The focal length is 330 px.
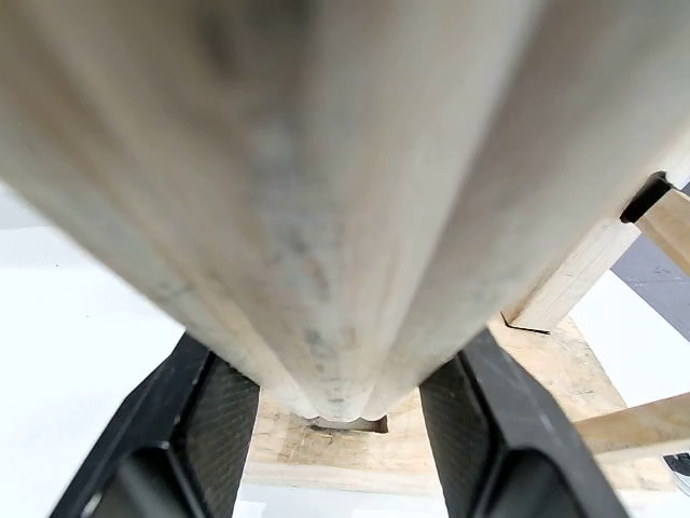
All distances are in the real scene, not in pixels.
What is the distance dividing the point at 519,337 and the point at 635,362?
11.5 centimetres

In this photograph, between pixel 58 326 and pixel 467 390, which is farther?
pixel 58 326

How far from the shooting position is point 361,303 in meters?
0.050

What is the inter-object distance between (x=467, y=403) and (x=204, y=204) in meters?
0.055

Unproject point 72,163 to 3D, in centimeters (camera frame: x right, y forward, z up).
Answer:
(-2.8, 3.4, 1.2)

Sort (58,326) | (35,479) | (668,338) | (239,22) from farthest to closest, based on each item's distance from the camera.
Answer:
(668,338) > (58,326) > (35,479) > (239,22)

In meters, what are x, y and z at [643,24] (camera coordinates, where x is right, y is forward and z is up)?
(0.026, 0.028, 0.022)

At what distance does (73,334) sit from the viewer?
0.186 metres

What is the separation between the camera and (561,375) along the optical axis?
0.200 metres

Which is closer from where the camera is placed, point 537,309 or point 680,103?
point 680,103

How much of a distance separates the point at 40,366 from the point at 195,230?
0.647 feet

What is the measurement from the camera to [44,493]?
133 mm

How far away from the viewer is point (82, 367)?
0.174 m

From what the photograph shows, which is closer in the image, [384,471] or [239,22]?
[239,22]

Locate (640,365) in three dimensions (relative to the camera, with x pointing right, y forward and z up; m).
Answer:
(0.228, 0.248, -0.064)

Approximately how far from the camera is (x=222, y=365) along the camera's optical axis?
0.219ft

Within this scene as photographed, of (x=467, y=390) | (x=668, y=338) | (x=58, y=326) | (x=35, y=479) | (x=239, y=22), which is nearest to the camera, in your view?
(x=239, y=22)

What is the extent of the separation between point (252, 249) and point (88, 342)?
19.7 centimetres

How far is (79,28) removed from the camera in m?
0.027

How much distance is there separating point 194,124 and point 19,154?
0.066 ft

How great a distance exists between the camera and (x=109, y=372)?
6.87 inches

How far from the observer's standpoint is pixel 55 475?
139 millimetres
